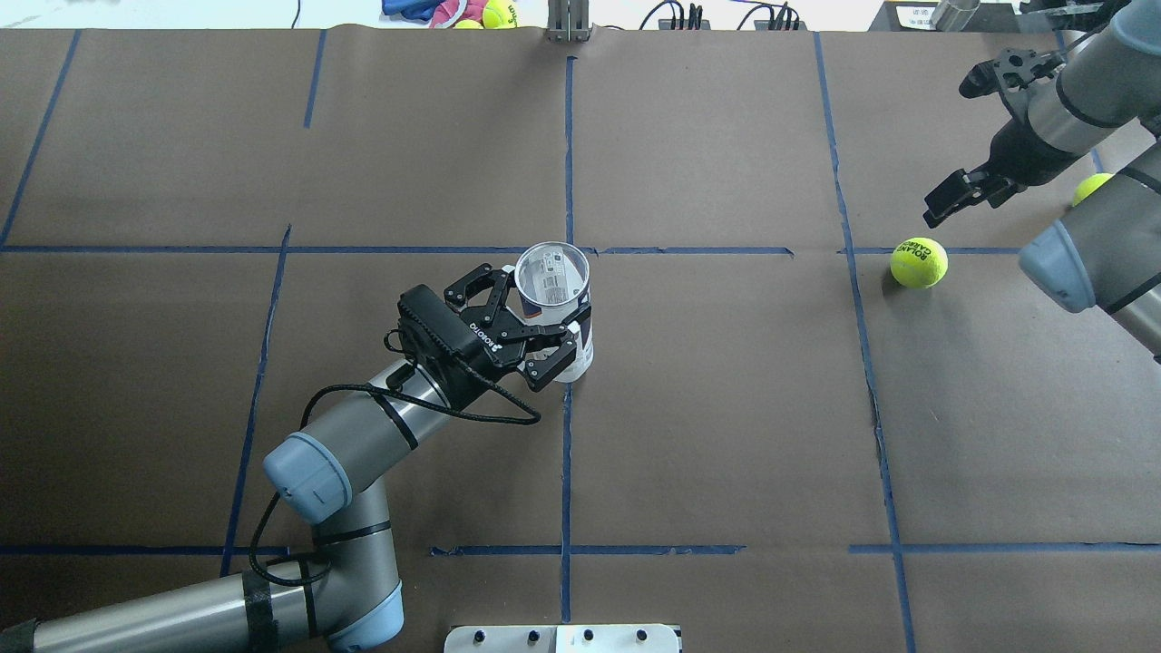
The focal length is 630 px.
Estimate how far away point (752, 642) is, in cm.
72.0
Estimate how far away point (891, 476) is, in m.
0.79
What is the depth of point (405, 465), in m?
0.79
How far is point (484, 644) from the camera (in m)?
0.71
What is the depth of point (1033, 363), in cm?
84.3
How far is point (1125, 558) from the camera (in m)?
0.76
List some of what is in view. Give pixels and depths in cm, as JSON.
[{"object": "aluminium frame post", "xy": [567, 19], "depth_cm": 99.1}, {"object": "metal cup", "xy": [950, 15], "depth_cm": 108.1}, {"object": "spare tennis balls on desk", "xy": [497, 14], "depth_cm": 111.3}, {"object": "pink cloth", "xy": [474, 9], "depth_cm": 115.4}, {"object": "blue cloth", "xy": [414, 11], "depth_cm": 117.7}, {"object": "black cable connectors", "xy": [784, 18], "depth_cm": 112.2}]
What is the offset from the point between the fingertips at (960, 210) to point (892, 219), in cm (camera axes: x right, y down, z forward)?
-1.8, -1.3, 13.7
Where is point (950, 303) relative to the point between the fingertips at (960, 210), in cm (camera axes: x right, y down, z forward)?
3.5, 11.2, 8.3
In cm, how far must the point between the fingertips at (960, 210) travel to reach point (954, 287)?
14.4
